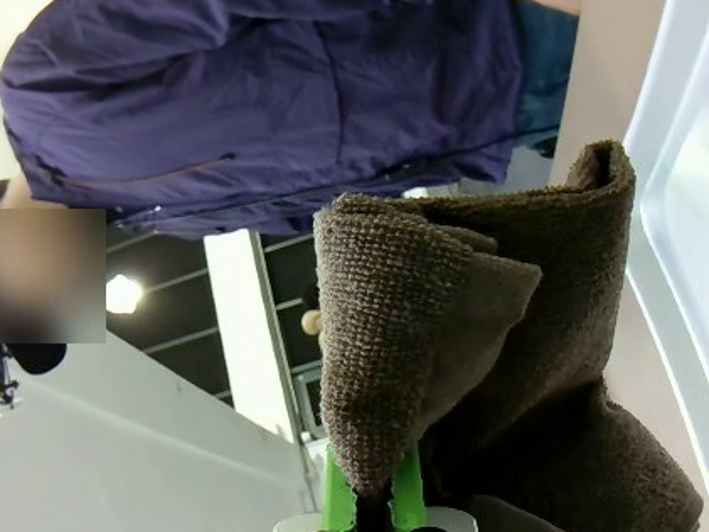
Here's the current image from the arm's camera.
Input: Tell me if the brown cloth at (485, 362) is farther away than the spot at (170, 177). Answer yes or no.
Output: No.
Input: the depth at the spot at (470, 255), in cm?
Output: 11.3 cm.
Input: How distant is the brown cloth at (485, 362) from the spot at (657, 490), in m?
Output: 0.076 m.
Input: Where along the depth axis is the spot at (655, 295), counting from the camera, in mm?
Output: 475 mm.
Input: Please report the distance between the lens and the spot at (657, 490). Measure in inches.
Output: 5.9 in.
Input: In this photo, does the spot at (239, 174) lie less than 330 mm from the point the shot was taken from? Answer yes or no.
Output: No.
